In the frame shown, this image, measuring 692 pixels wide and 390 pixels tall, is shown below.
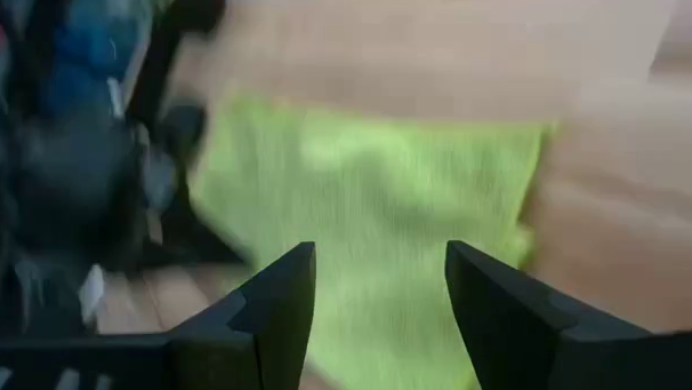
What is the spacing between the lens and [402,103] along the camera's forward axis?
0.221m

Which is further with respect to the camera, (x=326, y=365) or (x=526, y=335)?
(x=326, y=365)

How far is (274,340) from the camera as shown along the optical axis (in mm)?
66

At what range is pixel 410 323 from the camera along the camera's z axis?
18.7 centimetres

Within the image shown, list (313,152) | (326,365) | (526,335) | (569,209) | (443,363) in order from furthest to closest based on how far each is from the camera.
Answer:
(313,152) → (326,365) → (443,363) → (569,209) → (526,335)

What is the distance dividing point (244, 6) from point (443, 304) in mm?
367

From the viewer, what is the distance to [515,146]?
0.170 meters

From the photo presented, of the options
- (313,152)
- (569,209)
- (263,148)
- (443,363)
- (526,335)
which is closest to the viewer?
(526,335)

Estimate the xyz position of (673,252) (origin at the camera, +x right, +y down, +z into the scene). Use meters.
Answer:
(0.114, 0.020, 0.126)

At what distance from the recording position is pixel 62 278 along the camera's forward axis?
184mm

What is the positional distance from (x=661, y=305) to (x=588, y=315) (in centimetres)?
9.5

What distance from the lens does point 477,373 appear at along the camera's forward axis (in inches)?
3.36

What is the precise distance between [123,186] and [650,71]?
257 millimetres

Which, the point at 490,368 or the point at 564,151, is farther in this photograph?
the point at 564,151

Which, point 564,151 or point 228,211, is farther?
point 228,211

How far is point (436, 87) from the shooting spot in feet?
0.678

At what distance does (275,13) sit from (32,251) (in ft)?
0.887

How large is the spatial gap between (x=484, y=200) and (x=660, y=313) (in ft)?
0.249

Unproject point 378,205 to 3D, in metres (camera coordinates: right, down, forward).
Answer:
(0.019, 0.006, 0.217)

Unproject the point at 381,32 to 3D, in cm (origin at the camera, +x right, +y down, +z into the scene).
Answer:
(2.4, -10.8, 24.5)

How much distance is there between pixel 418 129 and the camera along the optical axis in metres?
0.209

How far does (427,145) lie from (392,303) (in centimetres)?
8.7

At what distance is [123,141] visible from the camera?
0.707 feet
